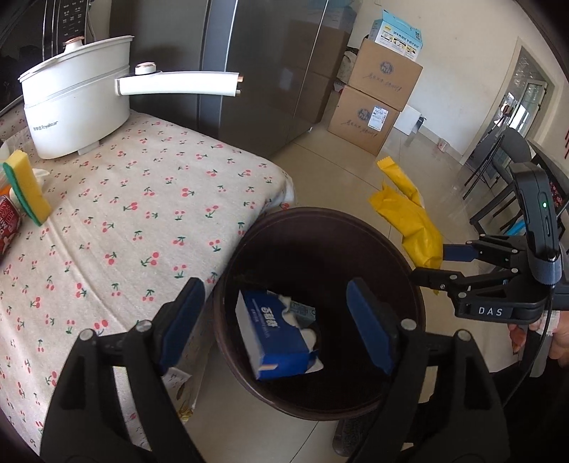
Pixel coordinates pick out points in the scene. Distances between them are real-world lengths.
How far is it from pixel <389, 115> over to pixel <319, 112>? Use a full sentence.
A string stretched from pixel <389, 115> to pixel <319, 112> would measure 0.38 m.

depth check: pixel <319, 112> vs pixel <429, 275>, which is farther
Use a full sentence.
Seen from the camera, of pixel <319, 112> and pixel <429, 275> the further one is pixel <319, 112>.

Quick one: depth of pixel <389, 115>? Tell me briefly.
The distance between the lens and pixel <389, 115> is 0.92 m.

